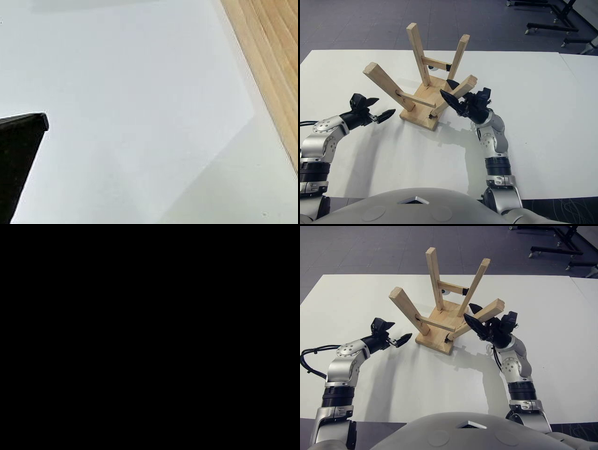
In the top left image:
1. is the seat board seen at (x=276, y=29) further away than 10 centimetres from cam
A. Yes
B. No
A. Yes
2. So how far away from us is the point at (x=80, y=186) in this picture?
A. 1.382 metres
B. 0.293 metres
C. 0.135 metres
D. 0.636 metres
C. 0.135 metres
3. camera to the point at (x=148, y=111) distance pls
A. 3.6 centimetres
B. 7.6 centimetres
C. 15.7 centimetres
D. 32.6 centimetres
C. 15.7 centimetres
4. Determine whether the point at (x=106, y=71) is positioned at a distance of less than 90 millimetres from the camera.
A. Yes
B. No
B. No
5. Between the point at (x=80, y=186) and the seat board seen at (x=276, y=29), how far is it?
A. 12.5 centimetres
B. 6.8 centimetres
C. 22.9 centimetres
A. 12.5 centimetres
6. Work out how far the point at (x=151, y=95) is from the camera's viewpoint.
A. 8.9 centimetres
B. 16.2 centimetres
B. 16.2 centimetres
